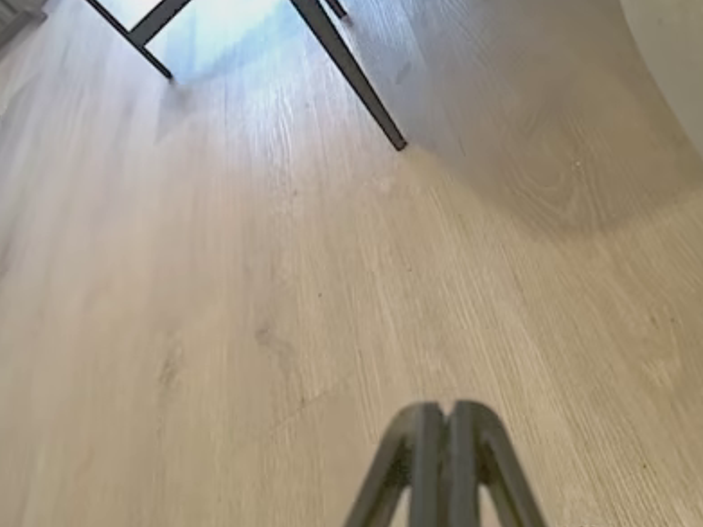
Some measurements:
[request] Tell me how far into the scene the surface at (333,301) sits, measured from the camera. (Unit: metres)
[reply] Estimated at 0.986 metres.
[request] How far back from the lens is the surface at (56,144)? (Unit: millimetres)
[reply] The camera is 2143 millimetres from the surface at (56,144).
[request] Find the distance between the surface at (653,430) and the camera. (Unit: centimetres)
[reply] About 60.9 centimetres from the camera.
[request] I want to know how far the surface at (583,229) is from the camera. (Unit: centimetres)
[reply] I'd estimate 78.5 centimetres.
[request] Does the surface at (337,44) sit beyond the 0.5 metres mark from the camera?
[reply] yep
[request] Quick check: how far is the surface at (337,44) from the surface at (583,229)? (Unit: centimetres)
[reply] My estimate is 41.0 centimetres.
